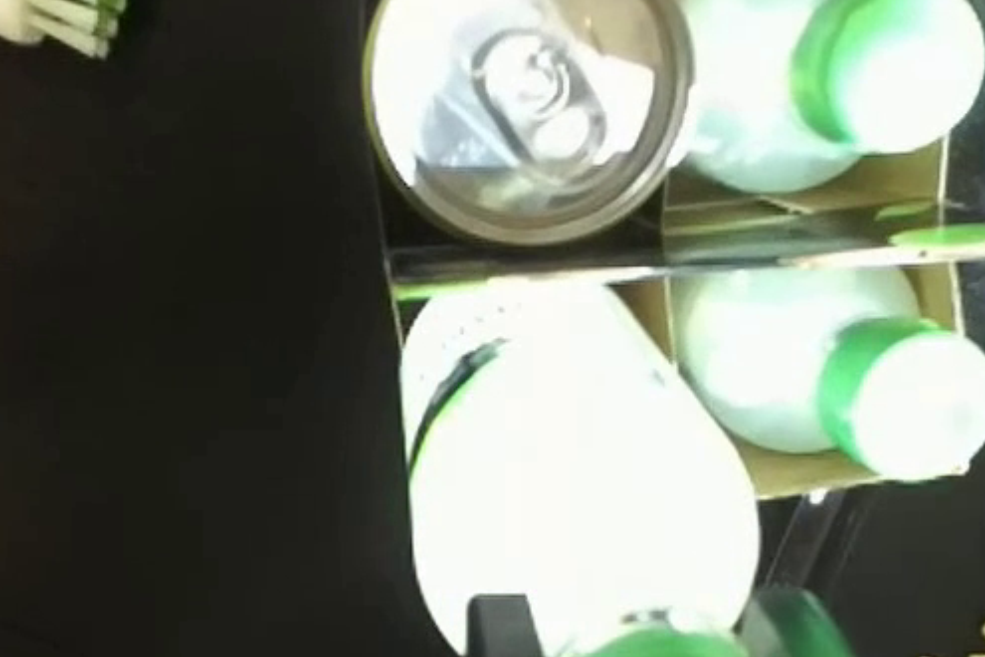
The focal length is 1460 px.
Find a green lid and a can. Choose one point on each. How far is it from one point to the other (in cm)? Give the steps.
Green lid: pixel (896, 48), depth: about 22.1 cm
Can: pixel (532, 54), depth: about 24.1 cm
Offset across the image: about 5.3 cm
Depth offset = 24.1 - 22.1 = 2.0 cm
Total distance = sqrt(offset across the image^2 + depth offset^2) = sqrt(5.3^2 + 2.0^2) = 5.7 cm
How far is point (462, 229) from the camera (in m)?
0.252
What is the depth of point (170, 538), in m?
0.427
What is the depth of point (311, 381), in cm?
41.2
